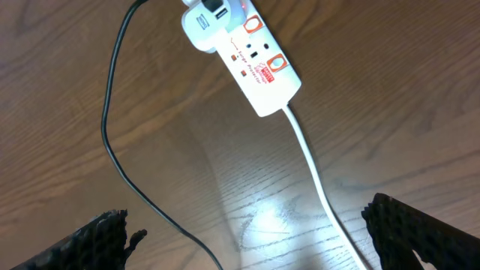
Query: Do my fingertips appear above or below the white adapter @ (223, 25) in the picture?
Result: Below
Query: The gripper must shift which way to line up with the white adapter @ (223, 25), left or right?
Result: Left
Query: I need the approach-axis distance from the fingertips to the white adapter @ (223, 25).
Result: 21.2 cm
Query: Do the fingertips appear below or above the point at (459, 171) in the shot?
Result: Below
